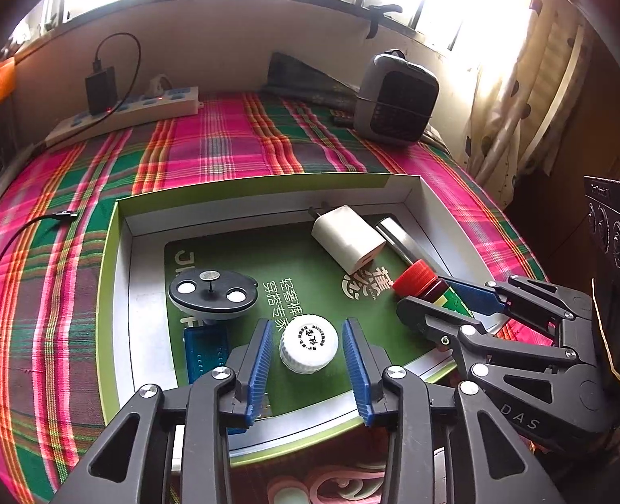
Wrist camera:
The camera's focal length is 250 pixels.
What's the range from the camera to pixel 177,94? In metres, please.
About 0.267m.
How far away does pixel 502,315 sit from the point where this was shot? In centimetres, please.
The depth is 13.6cm.
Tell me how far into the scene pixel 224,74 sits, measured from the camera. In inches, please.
13.0in or so.
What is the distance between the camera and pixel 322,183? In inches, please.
I'd estimate 6.9in.
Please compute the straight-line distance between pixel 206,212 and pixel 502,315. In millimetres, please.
Somewhere around 222mm.
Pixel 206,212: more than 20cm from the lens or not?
no
